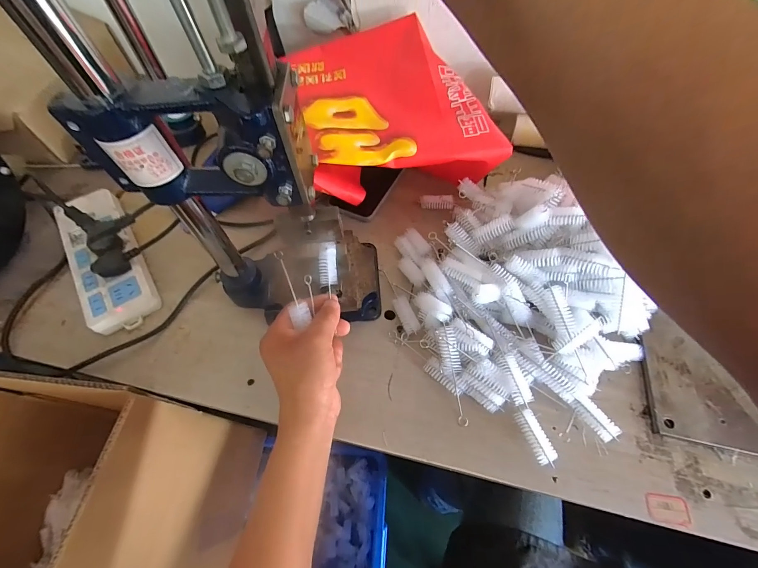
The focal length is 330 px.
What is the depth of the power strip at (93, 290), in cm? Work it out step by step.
Endpoints: (78, 196), (130, 329)
Actual span ≈ 19.5 cm
Span in the image = √((130 - 78)² + (329 - 196)²) = 143 px
Distance from the camera = focal length × actual span / span in the image = 330 × 19.5 / 143 = 45.0 cm
